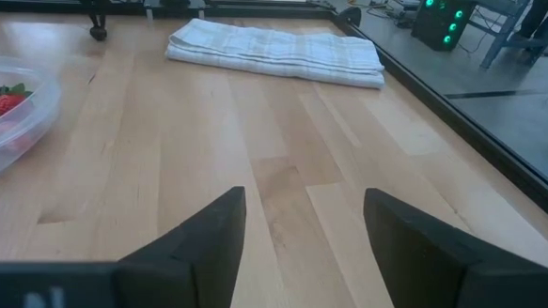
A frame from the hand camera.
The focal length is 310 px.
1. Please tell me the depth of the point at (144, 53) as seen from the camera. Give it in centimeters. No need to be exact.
Depth: 50 cm.
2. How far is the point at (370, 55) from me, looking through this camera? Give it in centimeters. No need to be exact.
Around 53 cm.
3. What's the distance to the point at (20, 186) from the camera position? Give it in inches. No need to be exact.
The camera is 11 in from the point at (20, 186).
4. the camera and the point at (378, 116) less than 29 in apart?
Yep
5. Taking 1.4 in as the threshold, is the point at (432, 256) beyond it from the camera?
Yep
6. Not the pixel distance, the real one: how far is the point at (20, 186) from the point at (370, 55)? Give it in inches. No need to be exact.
About 20 in apart.
